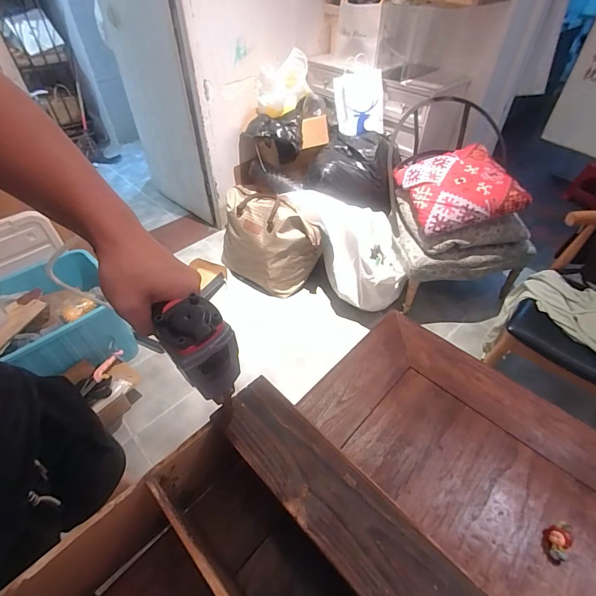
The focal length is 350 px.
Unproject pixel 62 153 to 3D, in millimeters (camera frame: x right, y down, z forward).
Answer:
(-228, -140, 342)

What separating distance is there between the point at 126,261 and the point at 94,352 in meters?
1.311

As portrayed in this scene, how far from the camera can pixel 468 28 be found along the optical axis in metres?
1.497

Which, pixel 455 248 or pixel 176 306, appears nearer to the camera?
pixel 176 306

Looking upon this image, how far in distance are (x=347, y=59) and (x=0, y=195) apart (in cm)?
170.2

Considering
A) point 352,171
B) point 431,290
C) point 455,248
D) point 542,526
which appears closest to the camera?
point 542,526

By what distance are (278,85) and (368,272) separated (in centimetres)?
103.2

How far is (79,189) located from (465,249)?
153.6 cm

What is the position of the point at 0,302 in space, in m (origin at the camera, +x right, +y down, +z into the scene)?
(-1.201, 0.020, 1.424)

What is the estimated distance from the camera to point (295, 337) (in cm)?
192.4

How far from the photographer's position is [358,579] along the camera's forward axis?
317 mm

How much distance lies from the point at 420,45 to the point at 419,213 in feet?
2.940

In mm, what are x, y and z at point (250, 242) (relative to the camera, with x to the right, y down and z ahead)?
(-242, -282, 1802)

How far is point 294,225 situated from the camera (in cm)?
171.7

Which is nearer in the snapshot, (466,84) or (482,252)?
(482,252)

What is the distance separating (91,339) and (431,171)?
155.2 centimetres

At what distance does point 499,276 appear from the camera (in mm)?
1838

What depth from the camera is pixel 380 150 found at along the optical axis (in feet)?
5.742

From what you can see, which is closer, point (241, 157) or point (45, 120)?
point (45, 120)

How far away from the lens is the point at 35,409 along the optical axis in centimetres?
50.6

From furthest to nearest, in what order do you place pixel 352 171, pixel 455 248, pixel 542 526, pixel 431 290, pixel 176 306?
pixel 431 290 > pixel 352 171 > pixel 455 248 > pixel 542 526 > pixel 176 306

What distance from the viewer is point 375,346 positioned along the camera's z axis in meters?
0.723

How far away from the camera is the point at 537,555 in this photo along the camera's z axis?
0.487 m
